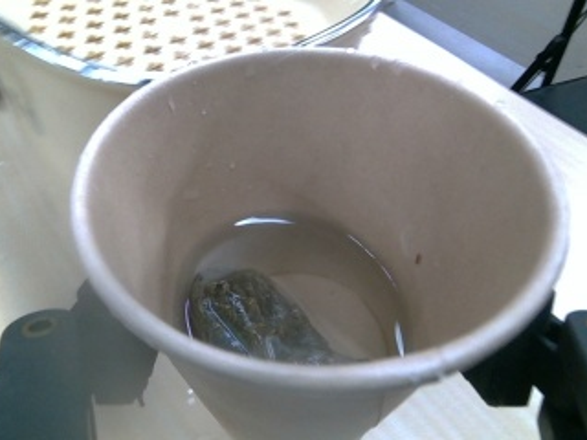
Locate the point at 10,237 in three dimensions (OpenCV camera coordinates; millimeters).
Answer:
(-150, 9, 198)

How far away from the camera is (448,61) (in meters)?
0.407

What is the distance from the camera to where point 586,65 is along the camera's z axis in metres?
1.206

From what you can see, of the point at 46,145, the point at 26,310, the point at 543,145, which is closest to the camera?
the point at 46,145

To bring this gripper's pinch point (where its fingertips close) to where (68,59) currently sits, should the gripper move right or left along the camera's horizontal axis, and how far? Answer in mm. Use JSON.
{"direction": "left", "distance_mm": 54}

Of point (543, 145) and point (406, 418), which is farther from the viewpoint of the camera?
point (543, 145)

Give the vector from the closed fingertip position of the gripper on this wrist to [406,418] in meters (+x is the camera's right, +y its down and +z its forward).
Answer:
(0.051, 0.082, 0.069)

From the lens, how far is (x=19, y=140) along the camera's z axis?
240 millimetres

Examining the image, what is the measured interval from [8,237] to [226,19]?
15.8 centimetres

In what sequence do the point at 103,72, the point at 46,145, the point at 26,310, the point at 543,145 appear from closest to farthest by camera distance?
the point at 103,72 < the point at 46,145 < the point at 26,310 < the point at 543,145

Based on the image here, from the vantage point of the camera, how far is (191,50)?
5.89 inches

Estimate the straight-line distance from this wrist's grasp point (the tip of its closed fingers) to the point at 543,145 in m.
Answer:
0.315

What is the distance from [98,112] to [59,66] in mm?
13

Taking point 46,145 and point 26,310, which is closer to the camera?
point 46,145

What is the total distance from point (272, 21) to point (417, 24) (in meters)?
1.685

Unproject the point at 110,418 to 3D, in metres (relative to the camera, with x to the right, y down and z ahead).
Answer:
(-0.075, 0.082, 0.157)

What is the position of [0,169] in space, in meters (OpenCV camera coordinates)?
(-0.176, -0.030, 0.223)

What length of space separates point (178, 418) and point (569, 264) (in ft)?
0.816

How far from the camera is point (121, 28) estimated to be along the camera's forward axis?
15.3 cm

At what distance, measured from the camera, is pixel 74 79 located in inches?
3.70

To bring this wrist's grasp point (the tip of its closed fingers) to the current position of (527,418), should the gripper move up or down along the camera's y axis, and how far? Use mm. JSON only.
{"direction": "down", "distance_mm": 85}

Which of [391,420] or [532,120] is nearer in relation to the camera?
[391,420]

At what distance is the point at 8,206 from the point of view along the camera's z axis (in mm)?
209

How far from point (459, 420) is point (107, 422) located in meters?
0.154

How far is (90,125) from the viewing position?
0.107 m

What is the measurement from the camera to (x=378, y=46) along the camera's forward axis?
1.314 ft

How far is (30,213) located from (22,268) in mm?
36
